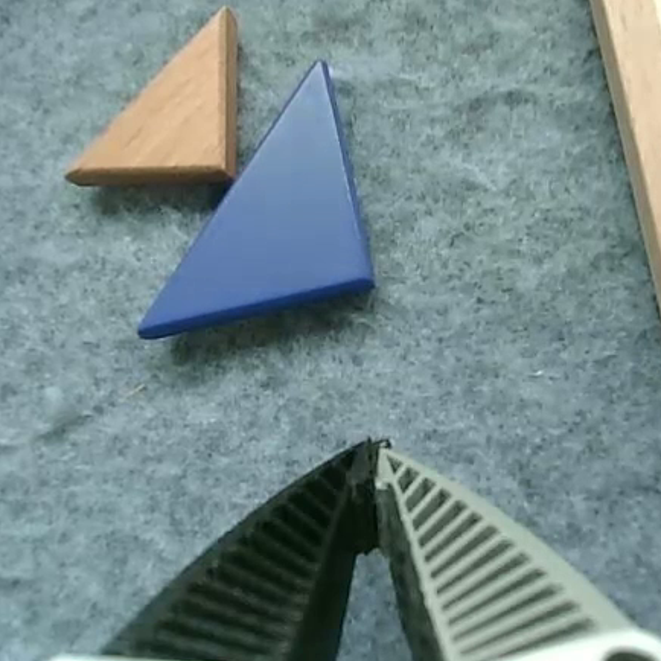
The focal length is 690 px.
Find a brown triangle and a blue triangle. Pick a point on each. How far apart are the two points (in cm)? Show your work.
Brown triangle: at (174, 136), depth ≈ 13.7 cm
Blue triangle: at (282, 242), depth ≈ 13.3 cm
Gap across the image ≈ 3.1 cm
Depth gap = 13.7 - 13.3 = 0.4 cm
Straight-line distance = sqrt(gap across the image^2 + depth gap^2) = sqrt(3.1^2 + 0.4^2) = 3.1 cm
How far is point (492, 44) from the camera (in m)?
0.142
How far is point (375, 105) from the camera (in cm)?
14.3
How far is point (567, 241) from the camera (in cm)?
13.7
